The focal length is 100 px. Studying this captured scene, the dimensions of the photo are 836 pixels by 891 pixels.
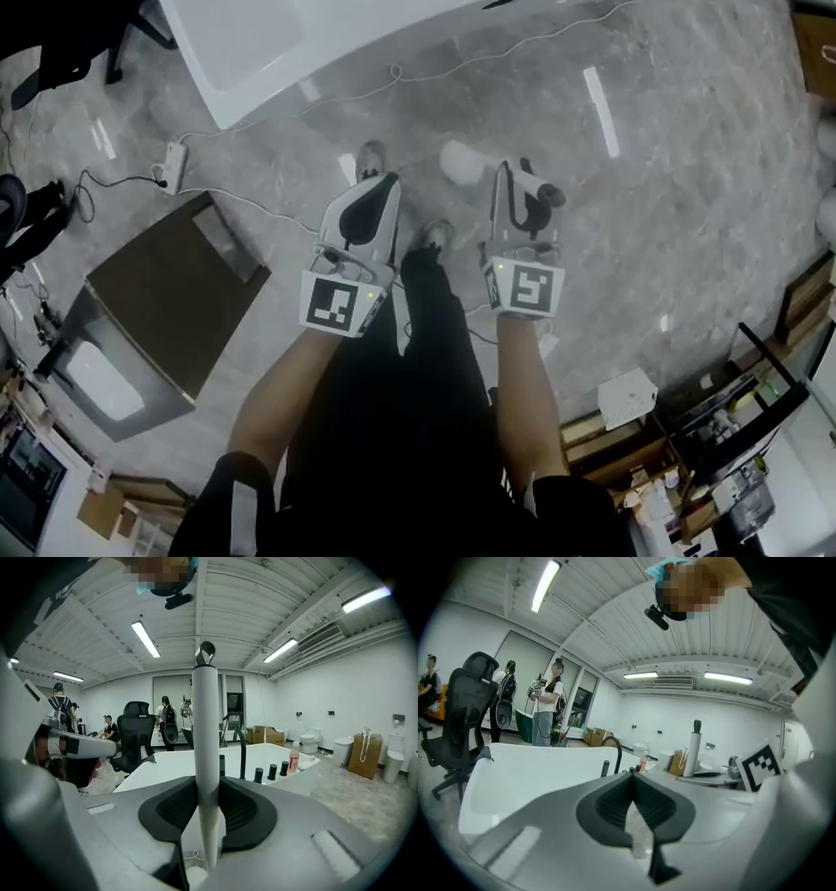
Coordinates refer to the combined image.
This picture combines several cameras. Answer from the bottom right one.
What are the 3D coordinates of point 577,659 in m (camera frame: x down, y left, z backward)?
(-2.089, 1.660, -2.648)

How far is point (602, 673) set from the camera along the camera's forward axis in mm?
3487

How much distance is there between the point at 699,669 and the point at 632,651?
1808mm

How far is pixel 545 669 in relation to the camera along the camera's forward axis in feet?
6.866

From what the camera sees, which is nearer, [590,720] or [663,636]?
[663,636]

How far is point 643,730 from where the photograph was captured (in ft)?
12.347

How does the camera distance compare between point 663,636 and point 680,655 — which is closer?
point 663,636

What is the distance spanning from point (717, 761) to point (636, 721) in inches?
124.89

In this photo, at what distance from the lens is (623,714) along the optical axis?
173.35 inches

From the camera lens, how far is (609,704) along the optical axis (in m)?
4.072

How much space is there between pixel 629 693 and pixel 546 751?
13.551 feet

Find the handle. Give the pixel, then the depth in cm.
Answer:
(694,749), 18.1 cm

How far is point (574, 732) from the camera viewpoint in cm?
315.2

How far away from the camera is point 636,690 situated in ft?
12.362

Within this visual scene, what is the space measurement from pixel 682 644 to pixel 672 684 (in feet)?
4.364

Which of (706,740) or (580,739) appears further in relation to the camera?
(580,739)

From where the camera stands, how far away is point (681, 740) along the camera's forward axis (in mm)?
2989

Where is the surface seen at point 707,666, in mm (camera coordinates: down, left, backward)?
(-1417, -1951, -1845)
